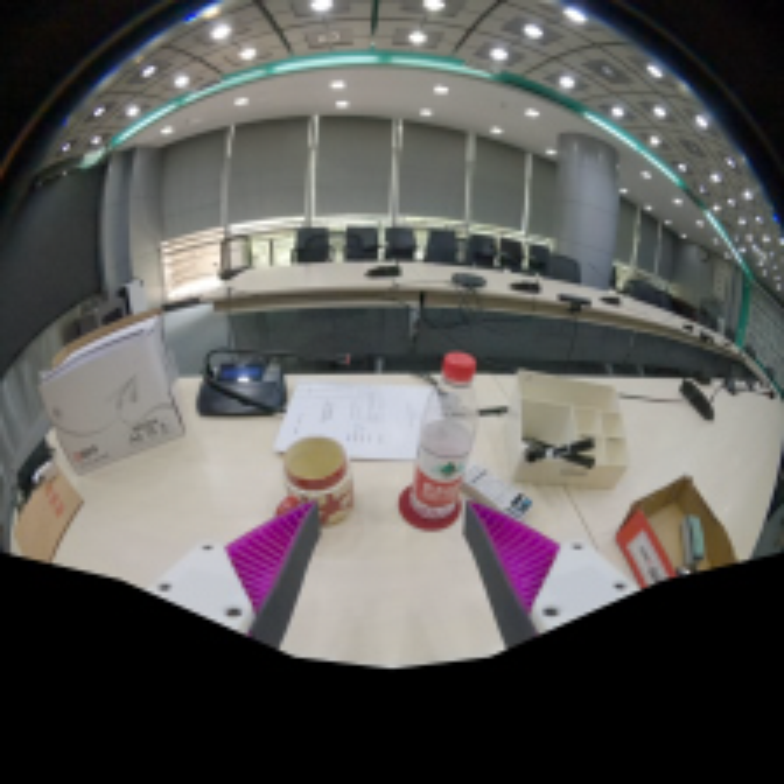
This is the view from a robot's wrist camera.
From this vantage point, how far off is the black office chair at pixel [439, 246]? 445.6 centimeters
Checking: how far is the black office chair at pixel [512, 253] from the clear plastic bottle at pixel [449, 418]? 585.1 centimeters
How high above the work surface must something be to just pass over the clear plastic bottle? 23.2 centimeters
